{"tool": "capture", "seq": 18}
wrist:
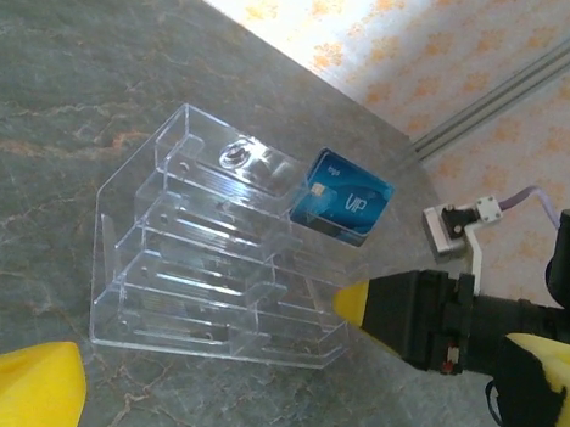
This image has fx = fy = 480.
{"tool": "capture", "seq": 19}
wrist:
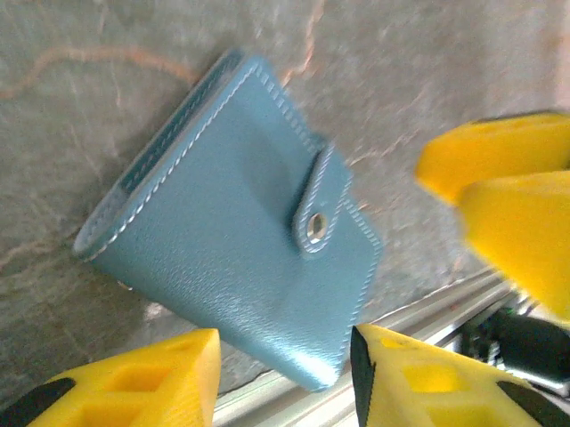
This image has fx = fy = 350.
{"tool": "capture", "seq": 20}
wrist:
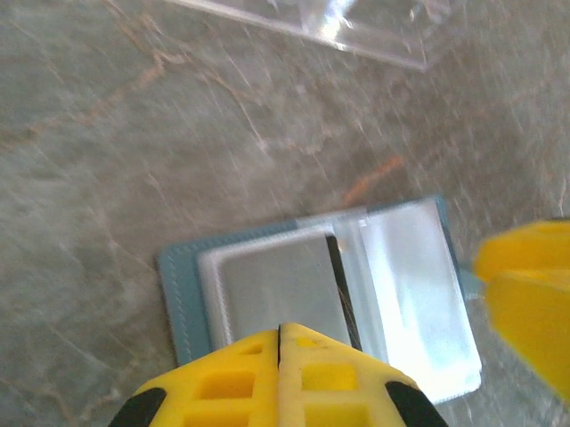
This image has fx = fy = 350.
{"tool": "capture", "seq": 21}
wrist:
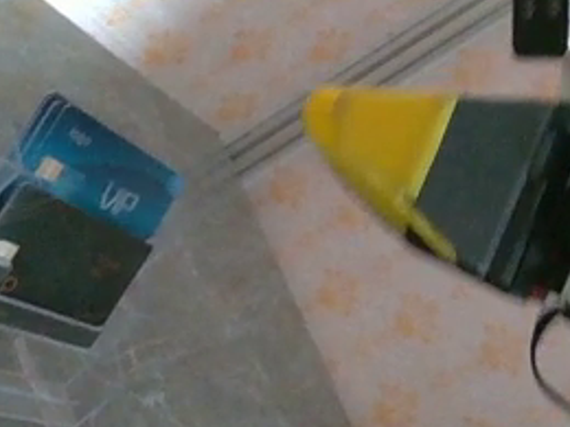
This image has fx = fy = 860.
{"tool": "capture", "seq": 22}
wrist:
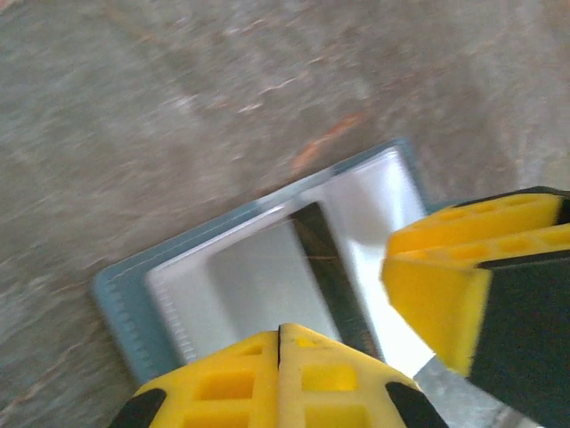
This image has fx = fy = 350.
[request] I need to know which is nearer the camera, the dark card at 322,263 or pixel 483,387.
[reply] pixel 483,387
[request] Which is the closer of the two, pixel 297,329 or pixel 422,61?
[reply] pixel 297,329
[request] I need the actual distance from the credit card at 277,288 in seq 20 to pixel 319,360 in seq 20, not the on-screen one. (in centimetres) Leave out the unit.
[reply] 7.3
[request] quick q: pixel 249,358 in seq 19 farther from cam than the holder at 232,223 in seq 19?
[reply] yes
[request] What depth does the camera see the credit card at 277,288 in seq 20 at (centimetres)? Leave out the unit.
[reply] 14.3
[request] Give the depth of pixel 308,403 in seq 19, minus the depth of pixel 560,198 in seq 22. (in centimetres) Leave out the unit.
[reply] 3.8
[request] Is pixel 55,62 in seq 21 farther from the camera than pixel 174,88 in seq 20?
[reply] yes
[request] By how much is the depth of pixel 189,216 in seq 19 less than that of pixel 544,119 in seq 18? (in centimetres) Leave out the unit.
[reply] 73.6
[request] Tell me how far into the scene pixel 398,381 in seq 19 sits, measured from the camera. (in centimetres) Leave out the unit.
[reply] 6.4
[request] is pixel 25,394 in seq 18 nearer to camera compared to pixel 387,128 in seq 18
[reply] yes
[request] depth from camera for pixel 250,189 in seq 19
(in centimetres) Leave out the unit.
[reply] 10.6
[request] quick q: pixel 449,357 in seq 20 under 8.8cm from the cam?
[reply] no
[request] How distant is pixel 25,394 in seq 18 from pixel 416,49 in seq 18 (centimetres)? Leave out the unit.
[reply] 77.6
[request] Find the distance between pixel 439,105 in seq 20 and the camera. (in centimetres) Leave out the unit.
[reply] 23.2
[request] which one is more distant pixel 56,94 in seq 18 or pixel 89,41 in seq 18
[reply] pixel 89,41 in seq 18
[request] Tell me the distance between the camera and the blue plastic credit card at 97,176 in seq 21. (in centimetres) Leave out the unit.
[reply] 36.0
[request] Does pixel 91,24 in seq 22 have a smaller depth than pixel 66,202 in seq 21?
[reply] yes
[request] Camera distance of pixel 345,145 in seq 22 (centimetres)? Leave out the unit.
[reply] 16.6
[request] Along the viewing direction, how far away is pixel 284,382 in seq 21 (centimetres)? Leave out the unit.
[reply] 72.3
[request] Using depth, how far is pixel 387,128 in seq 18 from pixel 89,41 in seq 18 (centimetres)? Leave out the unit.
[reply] 60.1
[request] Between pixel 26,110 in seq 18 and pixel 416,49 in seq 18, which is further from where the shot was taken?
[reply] pixel 416,49 in seq 18
